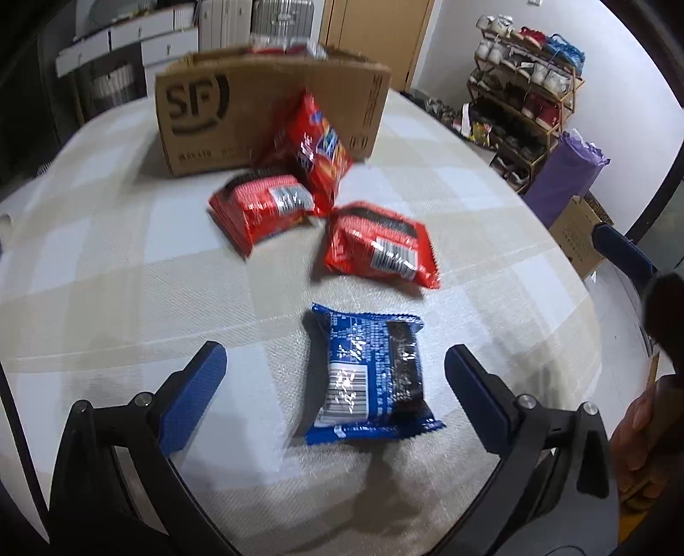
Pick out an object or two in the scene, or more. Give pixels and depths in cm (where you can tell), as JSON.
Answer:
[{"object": "blue snack pack", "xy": [370, 379], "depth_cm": 12.3}, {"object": "purple bag", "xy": [564, 171]}, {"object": "shoe rack", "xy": [526, 99], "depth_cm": 99.6}, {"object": "open SF cardboard box", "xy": [240, 107], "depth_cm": 18.7}, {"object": "red chip bag", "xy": [314, 148], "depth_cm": 19.9}]

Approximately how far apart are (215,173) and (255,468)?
25.7 centimetres

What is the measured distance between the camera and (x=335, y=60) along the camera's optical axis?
17.8 centimetres

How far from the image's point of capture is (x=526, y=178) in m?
1.25

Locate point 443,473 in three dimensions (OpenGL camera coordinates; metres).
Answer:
(0.067, -0.126, -0.116)

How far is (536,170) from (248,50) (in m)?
1.66

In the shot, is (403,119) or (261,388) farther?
(403,119)

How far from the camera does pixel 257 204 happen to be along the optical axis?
0.580 feet

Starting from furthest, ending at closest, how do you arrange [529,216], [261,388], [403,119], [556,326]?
[403,119] > [529,216] > [556,326] > [261,388]

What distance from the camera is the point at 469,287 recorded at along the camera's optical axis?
203mm

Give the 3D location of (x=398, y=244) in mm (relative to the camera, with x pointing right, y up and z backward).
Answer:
(44, 17, -181)

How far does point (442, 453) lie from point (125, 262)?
0.27m

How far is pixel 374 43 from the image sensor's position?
1.69 meters

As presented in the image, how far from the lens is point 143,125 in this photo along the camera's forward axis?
306 millimetres

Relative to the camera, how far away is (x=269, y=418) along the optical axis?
128 mm

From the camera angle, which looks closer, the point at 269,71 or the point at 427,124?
the point at 269,71

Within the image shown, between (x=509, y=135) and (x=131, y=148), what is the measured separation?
1.80 metres

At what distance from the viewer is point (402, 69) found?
199.4 cm
